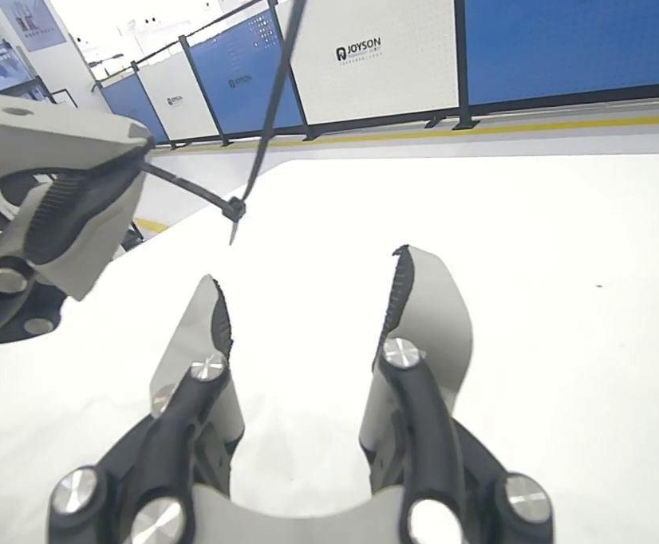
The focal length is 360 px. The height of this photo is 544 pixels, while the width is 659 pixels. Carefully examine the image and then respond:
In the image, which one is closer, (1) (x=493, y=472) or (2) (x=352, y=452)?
(1) (x=493, y=472)

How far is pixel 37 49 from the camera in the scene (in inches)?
113.96

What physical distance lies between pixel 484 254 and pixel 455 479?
27.0cm

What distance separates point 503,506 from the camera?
0.209ft

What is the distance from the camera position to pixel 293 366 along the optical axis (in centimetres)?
26.8

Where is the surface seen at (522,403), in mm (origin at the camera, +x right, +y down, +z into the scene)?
(109, 74, 199)

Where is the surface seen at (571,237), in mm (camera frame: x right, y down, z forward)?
(196, -28, 289)

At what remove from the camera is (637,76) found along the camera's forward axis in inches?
49.73

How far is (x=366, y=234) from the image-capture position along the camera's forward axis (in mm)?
378

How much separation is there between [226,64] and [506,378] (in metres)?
2.86

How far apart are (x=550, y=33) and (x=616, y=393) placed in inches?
64.17

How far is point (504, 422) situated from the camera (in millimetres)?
195

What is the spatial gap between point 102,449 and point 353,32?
2087mm

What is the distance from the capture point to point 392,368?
82mm

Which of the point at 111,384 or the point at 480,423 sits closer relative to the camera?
the point at 480,423

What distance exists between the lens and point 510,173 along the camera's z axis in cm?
39.4

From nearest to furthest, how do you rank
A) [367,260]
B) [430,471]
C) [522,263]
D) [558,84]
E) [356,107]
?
[430,471]
[522,263]
[367,260]
[558,84]
[356,107]

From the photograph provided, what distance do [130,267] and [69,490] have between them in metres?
0.46

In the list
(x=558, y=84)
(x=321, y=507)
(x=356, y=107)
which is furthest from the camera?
(x=356, y=107)

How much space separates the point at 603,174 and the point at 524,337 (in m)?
0.22

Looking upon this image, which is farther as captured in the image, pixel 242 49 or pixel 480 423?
pixel 242 49

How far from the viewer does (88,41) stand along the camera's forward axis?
12.341ft

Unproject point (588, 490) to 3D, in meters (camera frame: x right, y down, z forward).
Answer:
(0.118, 0.100, 0.162)
